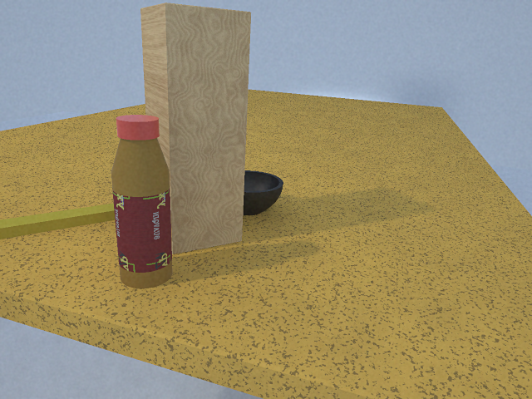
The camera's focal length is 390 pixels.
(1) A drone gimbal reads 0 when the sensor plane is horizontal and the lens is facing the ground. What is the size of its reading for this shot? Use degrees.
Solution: Roughly 69 deg
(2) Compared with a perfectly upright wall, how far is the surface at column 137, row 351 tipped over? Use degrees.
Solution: Roughly 0 deg
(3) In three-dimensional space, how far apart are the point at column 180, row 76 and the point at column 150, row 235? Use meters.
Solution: Roughly 0.13 meters
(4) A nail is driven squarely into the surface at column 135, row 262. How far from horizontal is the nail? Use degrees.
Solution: Roughly 0 deg
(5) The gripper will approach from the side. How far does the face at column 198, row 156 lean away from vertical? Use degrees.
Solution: Roughly 0 deg
